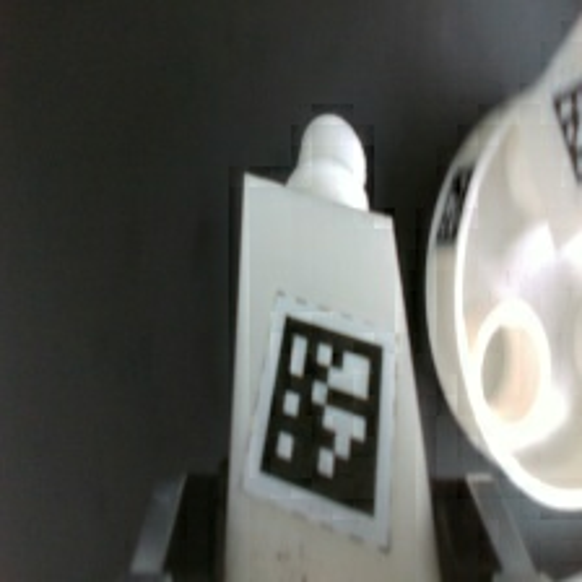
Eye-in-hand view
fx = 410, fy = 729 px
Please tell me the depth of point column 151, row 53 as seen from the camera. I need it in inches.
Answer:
Close to 7 in.
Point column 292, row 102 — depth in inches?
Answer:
About 7 in.
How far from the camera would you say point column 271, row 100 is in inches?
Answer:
Estimated at 7 in.
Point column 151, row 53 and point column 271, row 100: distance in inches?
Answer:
About 2 in.
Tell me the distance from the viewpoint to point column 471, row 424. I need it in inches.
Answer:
7 in from the camera.
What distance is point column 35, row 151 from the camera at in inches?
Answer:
The camera is 7 in from point column 35, row 151.
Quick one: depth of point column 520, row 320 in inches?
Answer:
Somewhere near 7 in.
